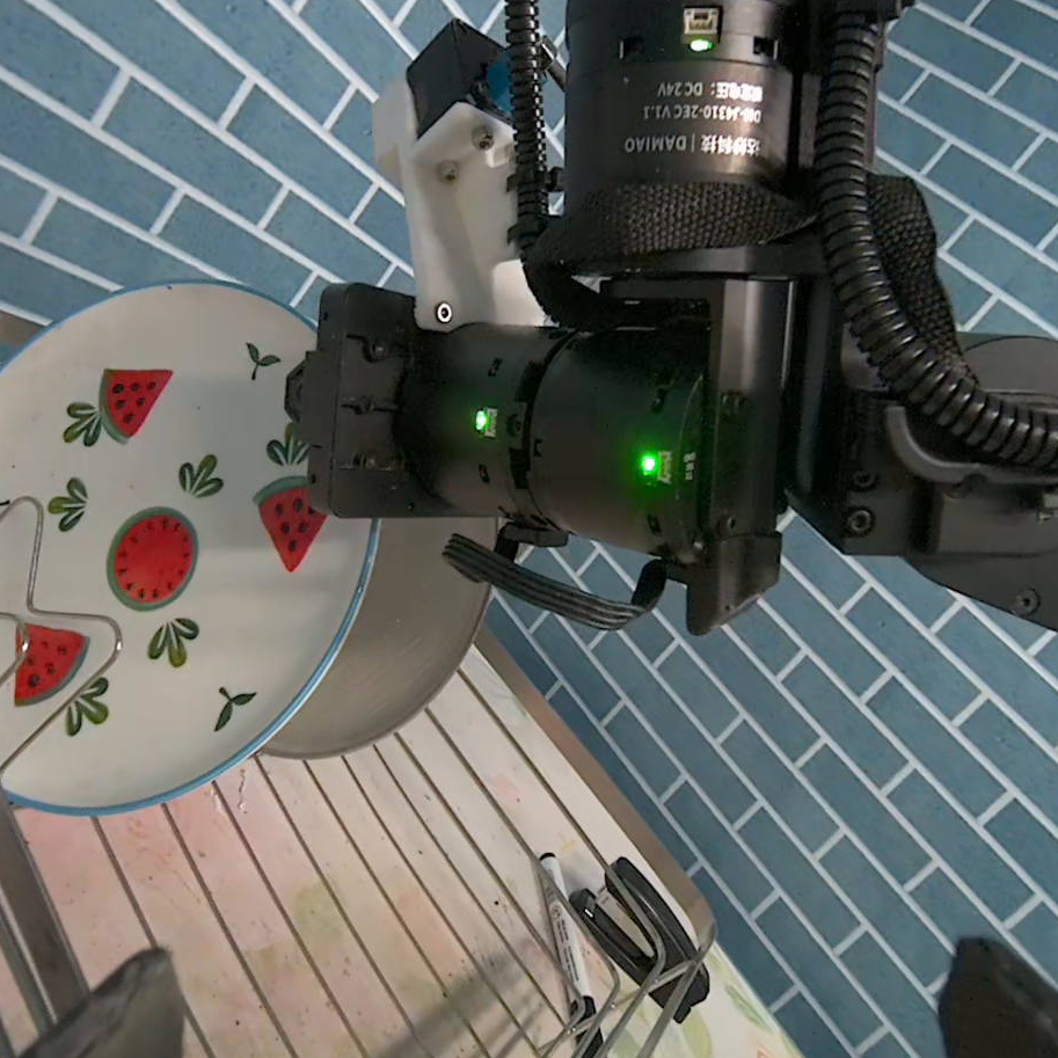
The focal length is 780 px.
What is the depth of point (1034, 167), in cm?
68.9
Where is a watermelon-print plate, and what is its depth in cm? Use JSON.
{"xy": [130, 439], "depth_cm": 33.7}
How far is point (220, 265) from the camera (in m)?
0.57
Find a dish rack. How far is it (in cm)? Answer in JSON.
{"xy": [338, 888], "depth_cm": 40.6}
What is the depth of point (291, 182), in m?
0.56
